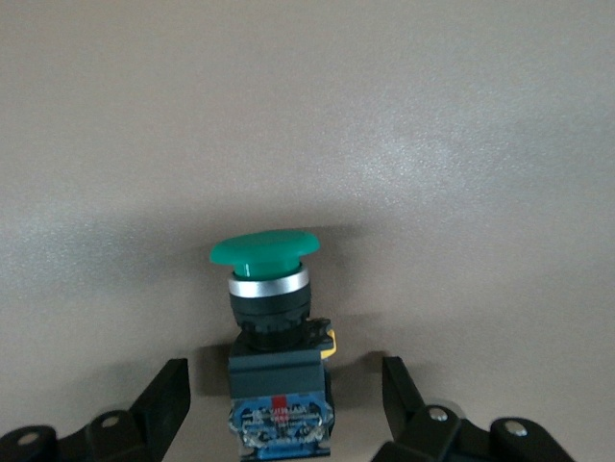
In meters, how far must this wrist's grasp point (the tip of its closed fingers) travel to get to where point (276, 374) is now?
0.040

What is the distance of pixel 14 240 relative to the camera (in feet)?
0.517

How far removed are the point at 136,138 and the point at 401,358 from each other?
14.3cm

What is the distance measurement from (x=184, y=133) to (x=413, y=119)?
0.093 meters

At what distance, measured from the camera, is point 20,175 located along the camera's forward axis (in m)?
0.155

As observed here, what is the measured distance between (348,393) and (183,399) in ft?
0.222

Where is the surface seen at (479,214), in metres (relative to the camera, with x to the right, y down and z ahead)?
(0.069, -0.007, 0.151)

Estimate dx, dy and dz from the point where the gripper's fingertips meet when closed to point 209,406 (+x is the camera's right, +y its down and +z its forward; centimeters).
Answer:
(-3.3, 1.6, -0.3)

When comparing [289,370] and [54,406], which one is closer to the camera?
[289,370]

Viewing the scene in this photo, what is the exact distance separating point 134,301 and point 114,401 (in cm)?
4.6

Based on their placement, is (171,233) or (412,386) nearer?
(412,386)

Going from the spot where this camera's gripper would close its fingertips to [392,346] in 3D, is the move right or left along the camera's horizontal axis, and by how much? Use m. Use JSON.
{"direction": "right", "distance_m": 0.046}

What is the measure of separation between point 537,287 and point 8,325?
0.227 metres

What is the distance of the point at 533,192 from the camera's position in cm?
15.0

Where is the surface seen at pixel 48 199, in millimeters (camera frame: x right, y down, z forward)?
(-111, -14, 156)

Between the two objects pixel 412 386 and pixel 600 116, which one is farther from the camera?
pixel 600 116

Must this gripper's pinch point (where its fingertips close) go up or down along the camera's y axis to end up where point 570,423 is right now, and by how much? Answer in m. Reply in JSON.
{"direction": "down", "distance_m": 0.021}

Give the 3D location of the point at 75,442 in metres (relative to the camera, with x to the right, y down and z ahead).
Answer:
(-0.067, 0.060, 0.105)

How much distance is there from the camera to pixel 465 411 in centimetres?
15.7

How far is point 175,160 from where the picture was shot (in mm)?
153

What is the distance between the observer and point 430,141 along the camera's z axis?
0.149 m

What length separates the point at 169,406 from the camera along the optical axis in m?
0.131

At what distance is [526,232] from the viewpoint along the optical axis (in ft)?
0.495

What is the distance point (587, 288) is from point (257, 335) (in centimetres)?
13.5

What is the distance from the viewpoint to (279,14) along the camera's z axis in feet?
0.483
